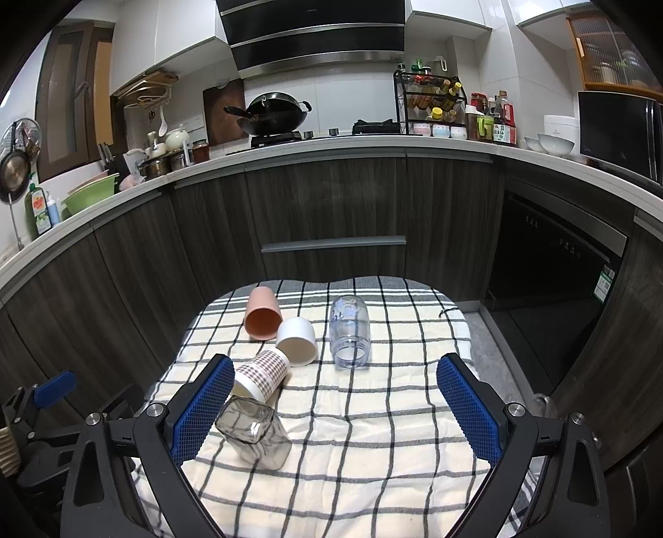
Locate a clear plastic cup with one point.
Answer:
[349, 331]

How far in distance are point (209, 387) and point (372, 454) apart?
0.27m

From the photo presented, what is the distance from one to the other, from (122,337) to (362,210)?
97.7 centimetres

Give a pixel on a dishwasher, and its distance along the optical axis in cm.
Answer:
[551,282], 56.5 cm

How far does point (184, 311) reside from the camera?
39.82 inches

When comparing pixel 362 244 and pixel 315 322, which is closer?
pixel 315 322

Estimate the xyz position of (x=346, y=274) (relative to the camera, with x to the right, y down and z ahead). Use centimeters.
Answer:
(4.6, -4.1, 105.6)

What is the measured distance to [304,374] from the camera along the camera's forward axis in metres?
0.39

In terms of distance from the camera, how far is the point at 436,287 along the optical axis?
1073 mm

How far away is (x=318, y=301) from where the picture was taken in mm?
564

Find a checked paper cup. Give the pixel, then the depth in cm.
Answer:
(260,372), 33.2 cm

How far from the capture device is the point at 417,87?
0.92m

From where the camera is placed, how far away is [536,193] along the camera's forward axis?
580mm

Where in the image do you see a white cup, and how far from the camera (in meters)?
(296, 341), 0.383 meters

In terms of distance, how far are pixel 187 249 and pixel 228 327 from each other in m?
0.73

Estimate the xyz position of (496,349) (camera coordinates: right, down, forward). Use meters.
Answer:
(0.705, 0.285, 0.936)

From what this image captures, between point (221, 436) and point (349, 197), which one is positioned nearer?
point (221, 436)

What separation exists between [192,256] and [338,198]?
28.09 inches

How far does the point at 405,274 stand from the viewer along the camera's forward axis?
1048 mm

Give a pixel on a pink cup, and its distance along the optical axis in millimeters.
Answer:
(262, 314), 482 millimeters

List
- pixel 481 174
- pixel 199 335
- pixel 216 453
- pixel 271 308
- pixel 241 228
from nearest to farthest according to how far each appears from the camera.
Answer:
pixel 216 453 < pixel 271 308 < pixel 199 335 < pixel 481 174 < pixel 241 228

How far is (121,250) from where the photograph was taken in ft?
2.09

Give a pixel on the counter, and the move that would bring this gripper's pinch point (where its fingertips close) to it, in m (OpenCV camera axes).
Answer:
(331, 145), offset (-0.014, -0.506, 0.639)
